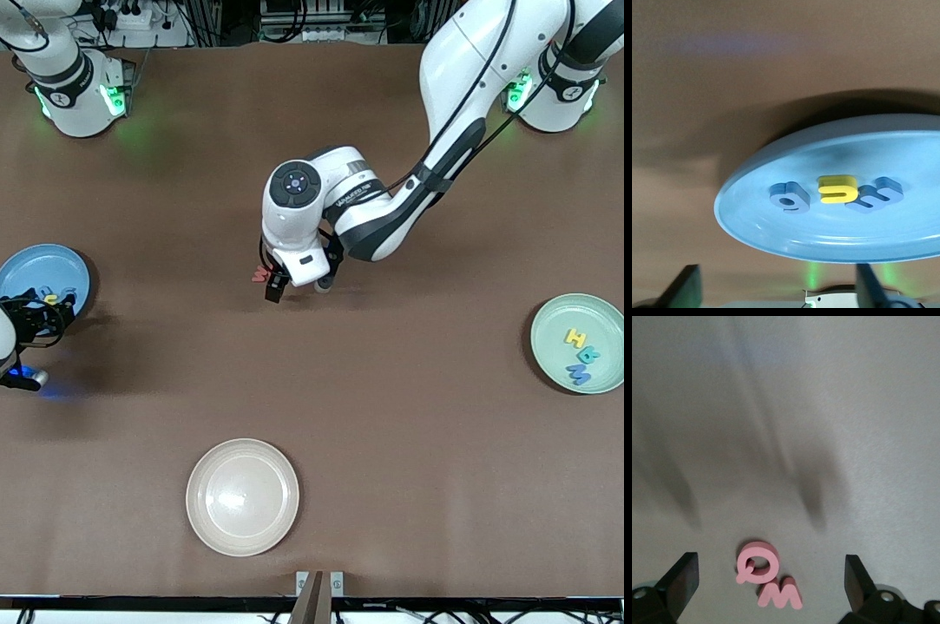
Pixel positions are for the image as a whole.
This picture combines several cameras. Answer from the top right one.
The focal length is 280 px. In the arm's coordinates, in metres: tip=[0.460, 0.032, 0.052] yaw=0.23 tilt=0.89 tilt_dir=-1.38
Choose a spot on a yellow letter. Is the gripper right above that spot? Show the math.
Yellow letter: pixel (837, 191)
Where the gripper would land: (784, 198)
Offset right in the picture ~ 0.033 m
Offset up in the picture ~ 0.015 m
Picture right, in the arm's axes = (cos(yaw), sin(yaw)) = (cos(0.23), sin(0.23)) = (0.974, 0.228)
Picture up, in the arm's axes = (-sin(yaw), cos(yaw)) = (-0.228, 0.974)
Move = offset right * picture right + offset up * picture up = 0.033 * (0.974, 0.228) + 0.015 * (-0.228, 0.974) = (0.029, 0.022) m
Goal = tip + move = (0.460, 0.032) + (0.029, 0.022) = (0.489, 0.054) m
Distance to move = sqrt(0.029**2 + 0.022**2) = 0.036 m
Lined up (within 0.02 m)? 0.036 >= 0.02, so no
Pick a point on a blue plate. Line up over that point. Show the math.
Blue plate: pixel (782, 232)
Where the gripper would land: (784, 198)
Offset right in the picture ~ -0.004 m
Offset up in the picture ~ -0.059 m
Picture right, in the arm's axes = (cos(yaw), sin(yaw)) = (cos(0.23), sin(0.23)) = (0.974, 0.228)
Picture up, in the arm's axes = (-sin(yaw), cos(yaw)) = (-0.228, 0.974)
Move = offset right * picture right + offset up * picture up = -0.004 * (0.974, 0.228) + (-0.059) * (-0.228, 0.974) = (0.010, -0.058) m
Goal = tip + move = (0.460, 0.032) + (0.010, -0.058) = (0.470, -0.026) m
Distance to move = sqrt(0.010**2 + (-0.058)**2) = 0.059 m
Lined up to begin with (within 0.02 m)? 0.059 >= 0.02, so no
